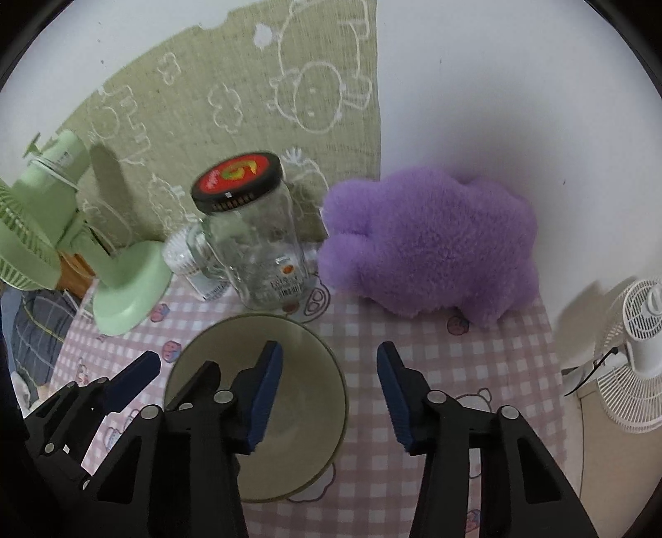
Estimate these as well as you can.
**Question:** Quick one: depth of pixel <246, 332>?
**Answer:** 17.2 cm

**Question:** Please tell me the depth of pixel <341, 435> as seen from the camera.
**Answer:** 12.0 cm

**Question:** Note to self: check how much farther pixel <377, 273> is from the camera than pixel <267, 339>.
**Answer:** 4.1 cm

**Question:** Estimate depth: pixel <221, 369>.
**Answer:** 16.9 cm

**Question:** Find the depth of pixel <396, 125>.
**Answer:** 19.2 cm

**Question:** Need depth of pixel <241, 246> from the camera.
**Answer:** 18.9 cm

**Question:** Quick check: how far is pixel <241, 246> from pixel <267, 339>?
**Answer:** 7.4 cm

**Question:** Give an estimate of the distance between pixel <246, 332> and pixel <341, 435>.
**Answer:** 9.6 cm

